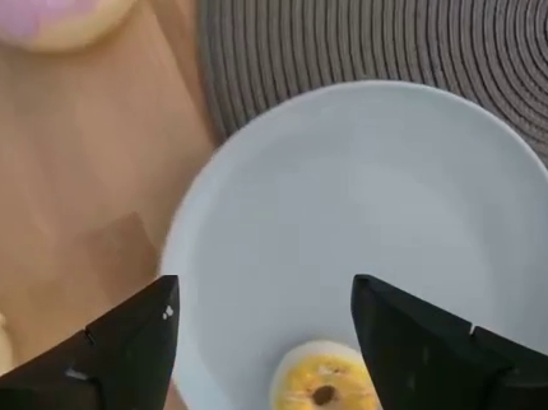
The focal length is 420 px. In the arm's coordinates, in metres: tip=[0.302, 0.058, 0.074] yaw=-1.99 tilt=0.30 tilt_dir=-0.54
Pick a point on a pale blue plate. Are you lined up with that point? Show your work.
Pale blue plate: at (251, 205)
Where the gripper would land: (251, 256)
Error right in the picture ~ -0.001 m
Error up in the picture ~ 0.024 m
Picture right, in the arm's axes = (cos(yaw), sin(yaw)) = (cos(-1.99), sin(-1.99)) = (-0.407, -0.913)
Picture up, in the arm's axes = (-sin(yaw), cos(yaw)) = (0.913, -0.407)
Move = error right * picture right + error up * picture up = -0.001 * (-0.407, -0.913) + 0.024 * (0.913, -0.407) = (0.022, -0.009) m
Target = tip + move = (0.302, 0.058) + (0.022, -0.009) = (0.324, 0.049) m
Length of the move = sqrt(0.022**2 + (-0.009)**2) = 0.024 m
Lined up (within 0.02 m)? 0.024 >= 0.02, so no
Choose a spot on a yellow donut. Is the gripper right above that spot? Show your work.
Yellow donut: at (325, 394)
Where the gripper would land: (251, 256)
Error right in the picture ~ 0.035 m
Error up in the picture ~ -0.063 m
Picture right, in the arm's axes = (cos(yaw), sin(yaw)) = (cos(-1.99), sin(-1.99)) = (-0.407, -0.913)
Picture up, in the arm's axes = (-sin(yaw), cos(yaw)) = (0.913, -0.407)
Move = error right * picture right + error up * picture up = 0.035 * (-0.407, -0.913) + (-0.063) * (0.913, -0.407) = (-0.072, -0.006) m
Target = tip + move = (0.302, 0.058) + (-0.072, -0.006) = (0.230, 0.052) m
Length of the move = sqrt((-0.072)**2 + (-0.006)**2) = 0.072 m
Lined up (within 0.02 m)? 0.072 >= 0.02, so no
